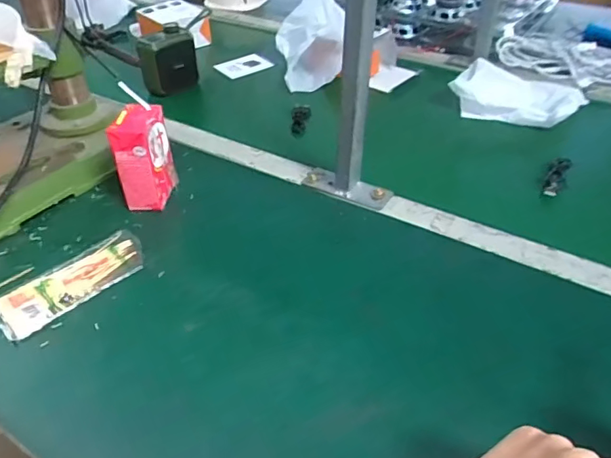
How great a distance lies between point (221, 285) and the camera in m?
0.51

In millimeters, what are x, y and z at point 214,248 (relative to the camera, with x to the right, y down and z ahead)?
(-100, 21, 558)

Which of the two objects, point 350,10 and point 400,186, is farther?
point 400,186

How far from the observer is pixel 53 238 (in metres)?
0.56

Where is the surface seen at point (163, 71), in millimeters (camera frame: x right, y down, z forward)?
(-231, -256, 820)

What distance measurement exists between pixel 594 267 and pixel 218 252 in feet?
1.26

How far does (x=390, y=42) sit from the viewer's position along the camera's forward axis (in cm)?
87.9

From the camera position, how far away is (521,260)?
20.87 inches

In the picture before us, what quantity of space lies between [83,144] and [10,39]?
15.3cm

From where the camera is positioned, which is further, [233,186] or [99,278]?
[233,186]

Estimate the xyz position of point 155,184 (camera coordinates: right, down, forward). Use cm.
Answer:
(-17.1, -5.1, 57.4)

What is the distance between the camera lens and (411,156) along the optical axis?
3.572 ft

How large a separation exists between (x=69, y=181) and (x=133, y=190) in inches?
3.81

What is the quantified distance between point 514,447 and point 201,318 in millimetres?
280

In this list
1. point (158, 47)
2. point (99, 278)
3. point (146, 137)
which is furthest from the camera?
point (158, 47)

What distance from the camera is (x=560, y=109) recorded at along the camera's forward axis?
0.75 metres

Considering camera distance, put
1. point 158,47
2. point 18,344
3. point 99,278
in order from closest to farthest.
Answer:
point 18,344 → point 99,278 → point 158,47

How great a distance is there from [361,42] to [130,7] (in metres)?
0.90

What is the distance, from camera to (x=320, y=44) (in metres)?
0.85

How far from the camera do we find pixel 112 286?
19.43 inches

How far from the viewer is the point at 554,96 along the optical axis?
776 millimetres

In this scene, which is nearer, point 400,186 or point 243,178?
point 243,178

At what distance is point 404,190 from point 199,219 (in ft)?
2.23
